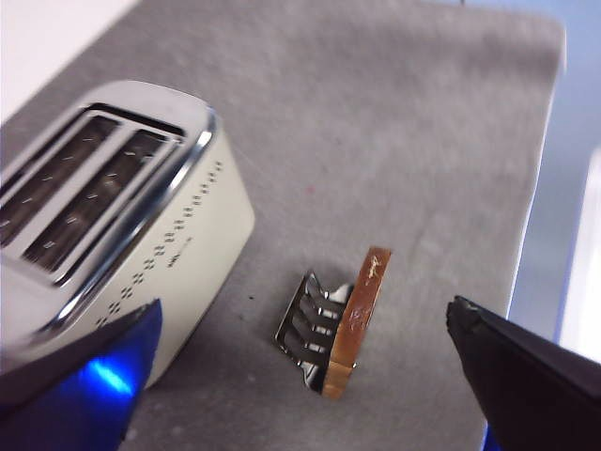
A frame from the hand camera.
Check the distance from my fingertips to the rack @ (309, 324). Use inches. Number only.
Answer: 11.9
